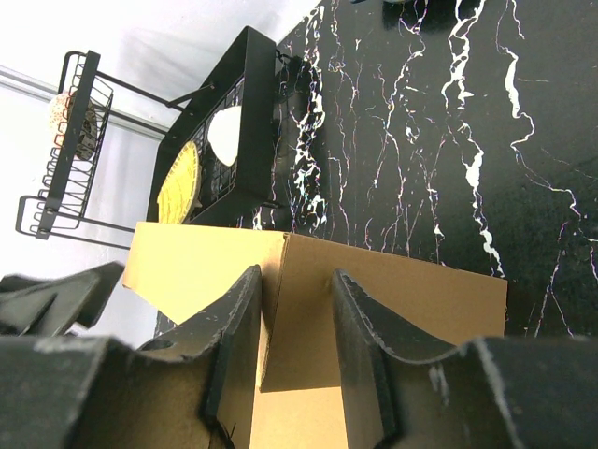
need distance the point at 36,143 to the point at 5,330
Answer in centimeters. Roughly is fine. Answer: Roughly 60 centimeters in a straight line.
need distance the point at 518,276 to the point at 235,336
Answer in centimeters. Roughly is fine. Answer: Roughly 22 centimeters in a straight line.
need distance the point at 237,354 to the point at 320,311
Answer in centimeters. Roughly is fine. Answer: Roughly 6 centimeters in a straight line.
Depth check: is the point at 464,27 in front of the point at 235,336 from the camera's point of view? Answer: No
